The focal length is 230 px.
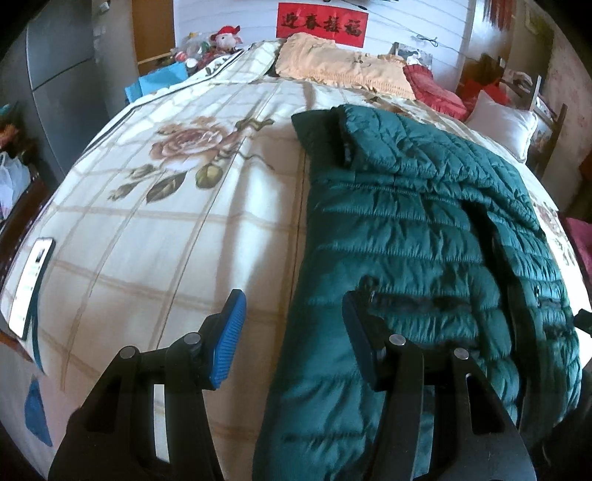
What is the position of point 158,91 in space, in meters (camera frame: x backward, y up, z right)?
(-0.496, 0.461, -0.411)

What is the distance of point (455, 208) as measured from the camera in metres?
0.227

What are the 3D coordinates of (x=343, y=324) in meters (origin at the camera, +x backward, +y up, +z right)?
(-0.143, -0.055, 0.034)

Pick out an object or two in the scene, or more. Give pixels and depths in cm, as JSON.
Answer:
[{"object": "floral bedspread", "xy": [155, 229], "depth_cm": 22.4}]

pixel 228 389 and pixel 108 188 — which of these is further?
pixel 108 188

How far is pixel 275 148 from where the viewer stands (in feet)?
1.086

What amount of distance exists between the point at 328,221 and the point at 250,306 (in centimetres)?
10.1

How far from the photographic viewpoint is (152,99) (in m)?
0.468

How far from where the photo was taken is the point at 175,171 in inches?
11.52

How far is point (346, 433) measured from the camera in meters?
0.098

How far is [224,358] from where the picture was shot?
77mm

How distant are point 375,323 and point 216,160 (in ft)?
1.014

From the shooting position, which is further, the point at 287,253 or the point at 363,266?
the point at 287,253

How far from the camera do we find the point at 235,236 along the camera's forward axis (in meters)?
0.220

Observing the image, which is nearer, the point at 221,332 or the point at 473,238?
the point at 221,332

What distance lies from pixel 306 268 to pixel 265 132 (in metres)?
0.288

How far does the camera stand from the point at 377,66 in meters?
0.793
